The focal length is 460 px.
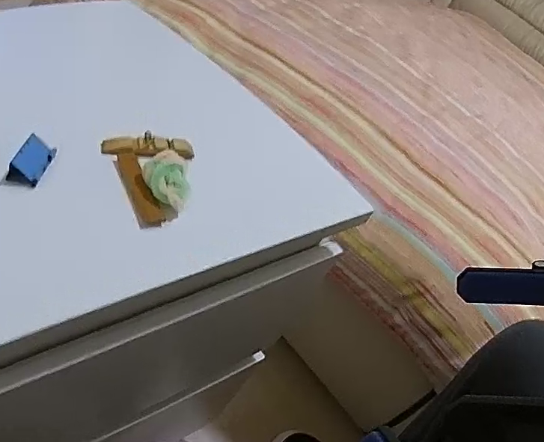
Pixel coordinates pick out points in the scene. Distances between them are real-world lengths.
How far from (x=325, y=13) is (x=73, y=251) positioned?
0.99m

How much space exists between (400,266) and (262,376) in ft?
1.13

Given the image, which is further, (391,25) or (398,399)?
(391,25)

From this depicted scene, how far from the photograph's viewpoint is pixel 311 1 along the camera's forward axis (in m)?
1.07

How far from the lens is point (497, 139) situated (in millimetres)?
846

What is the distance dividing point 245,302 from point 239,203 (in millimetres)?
71

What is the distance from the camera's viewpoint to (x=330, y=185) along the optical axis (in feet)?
1.11

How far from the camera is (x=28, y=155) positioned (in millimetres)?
233

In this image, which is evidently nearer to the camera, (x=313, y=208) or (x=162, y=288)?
(x=162, y=288)

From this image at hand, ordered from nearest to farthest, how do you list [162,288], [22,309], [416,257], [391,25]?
[22,309] → [162,288] → [416,257] → [391,25]

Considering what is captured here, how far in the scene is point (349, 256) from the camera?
1.749 feet

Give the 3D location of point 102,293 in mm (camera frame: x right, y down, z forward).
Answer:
(-78, 33, 200)

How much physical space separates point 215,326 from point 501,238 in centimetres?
43.5

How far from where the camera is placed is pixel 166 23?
2.387 ft

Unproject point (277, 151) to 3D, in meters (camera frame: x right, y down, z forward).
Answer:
(0.005, -0.052, 0.341)

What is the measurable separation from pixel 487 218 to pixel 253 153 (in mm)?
403

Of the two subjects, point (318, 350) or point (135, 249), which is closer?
point (135, 249)

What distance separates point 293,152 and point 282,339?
1.691ft

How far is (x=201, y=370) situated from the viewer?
37.1 cm

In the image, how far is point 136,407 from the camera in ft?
1.10

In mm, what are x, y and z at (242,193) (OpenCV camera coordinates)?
(-18, -17, 290)

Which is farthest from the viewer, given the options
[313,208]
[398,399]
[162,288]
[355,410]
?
[355,410]

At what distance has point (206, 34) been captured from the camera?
0.72 m
